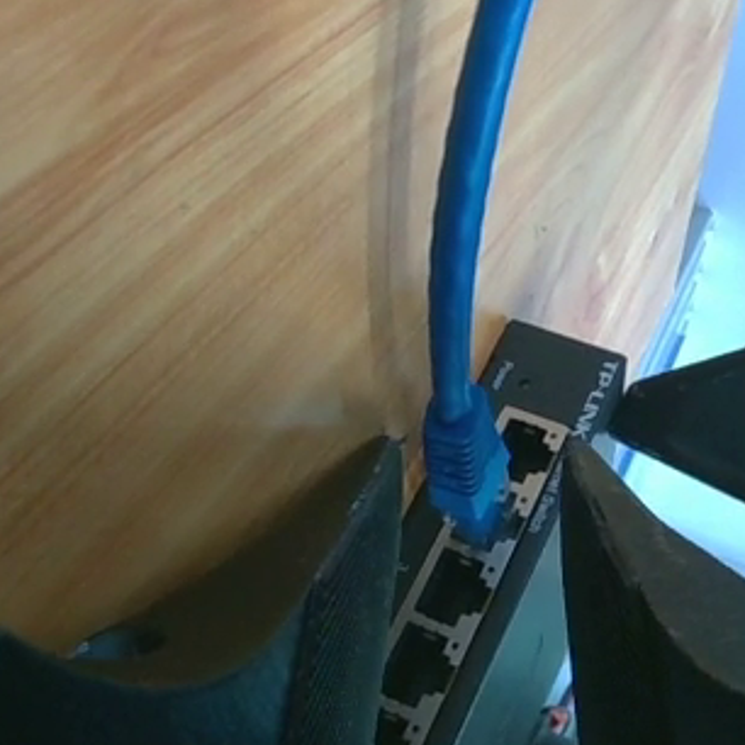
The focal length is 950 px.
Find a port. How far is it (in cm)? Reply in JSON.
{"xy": [419, 673], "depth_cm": 15.6}
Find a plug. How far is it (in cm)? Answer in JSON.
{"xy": [461, 449], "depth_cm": 14.3}
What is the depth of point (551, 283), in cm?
22.2
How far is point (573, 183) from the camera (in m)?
0.209
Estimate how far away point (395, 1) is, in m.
0.107
